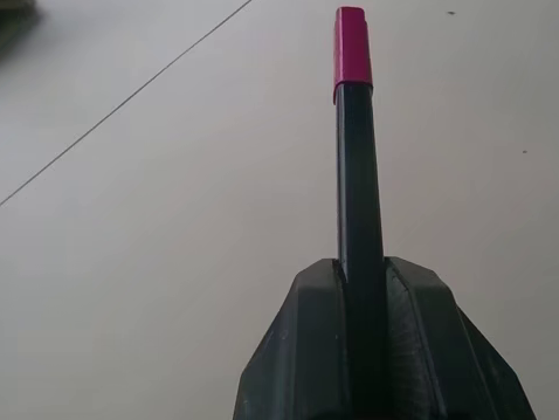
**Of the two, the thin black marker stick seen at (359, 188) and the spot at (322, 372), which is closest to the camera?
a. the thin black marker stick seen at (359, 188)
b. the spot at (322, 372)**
b.

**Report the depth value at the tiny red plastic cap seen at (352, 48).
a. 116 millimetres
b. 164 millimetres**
a.

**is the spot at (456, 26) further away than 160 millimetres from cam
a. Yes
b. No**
a.

